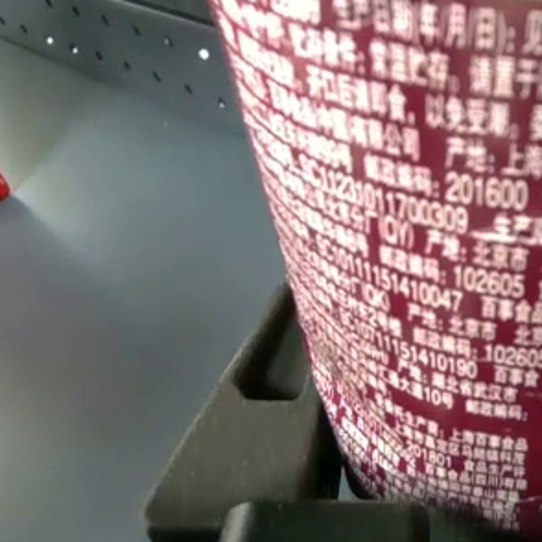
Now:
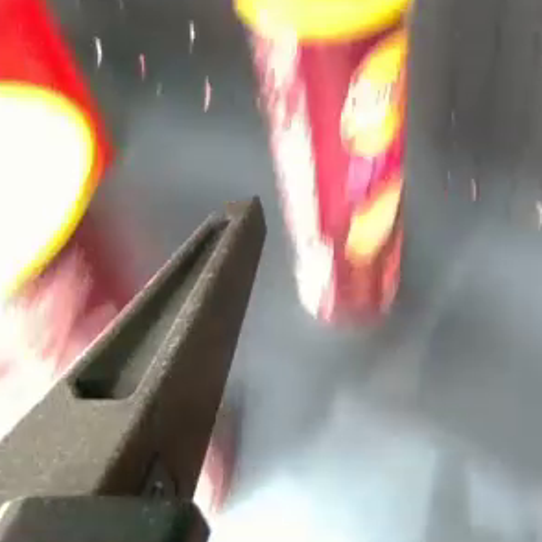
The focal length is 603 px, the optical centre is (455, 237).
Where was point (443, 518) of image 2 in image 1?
out of view
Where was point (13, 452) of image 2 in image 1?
on the gripper
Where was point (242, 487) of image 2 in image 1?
out of view
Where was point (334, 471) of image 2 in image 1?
out of view
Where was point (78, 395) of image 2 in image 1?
on the gripper
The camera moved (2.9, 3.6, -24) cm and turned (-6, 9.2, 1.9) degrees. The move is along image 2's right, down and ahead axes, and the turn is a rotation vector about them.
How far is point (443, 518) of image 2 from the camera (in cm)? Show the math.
In image 1: out of view, so can't triangulate
Depth by eye ~ 30.4 cm
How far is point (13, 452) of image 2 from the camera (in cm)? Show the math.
In image 1: it moves with the camera, so can't triangulate
Depth by eye ~ 6.8 cm
